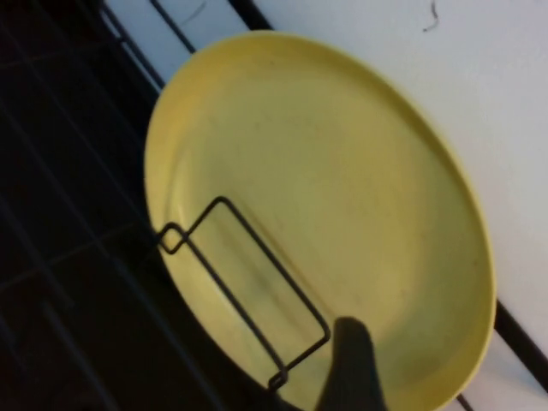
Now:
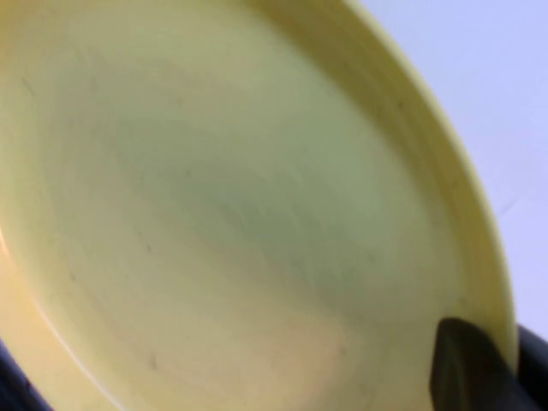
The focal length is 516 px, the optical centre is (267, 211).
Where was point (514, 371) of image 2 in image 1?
on the gripper
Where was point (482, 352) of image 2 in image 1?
on the gripper
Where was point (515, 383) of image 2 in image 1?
on the gripper
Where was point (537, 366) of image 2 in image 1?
on the gripper
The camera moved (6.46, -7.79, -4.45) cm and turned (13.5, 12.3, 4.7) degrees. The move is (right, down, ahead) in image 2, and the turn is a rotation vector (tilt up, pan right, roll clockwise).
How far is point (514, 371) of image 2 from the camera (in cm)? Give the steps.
Match in image 1: it moves with the camera, so can't triangulate
Estimated depth ~ 9.3 cm
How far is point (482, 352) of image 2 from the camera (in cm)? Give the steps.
Match in image 1: it moves with the camera, so can't triangulate
Estimated depth ~ 9.6 cm
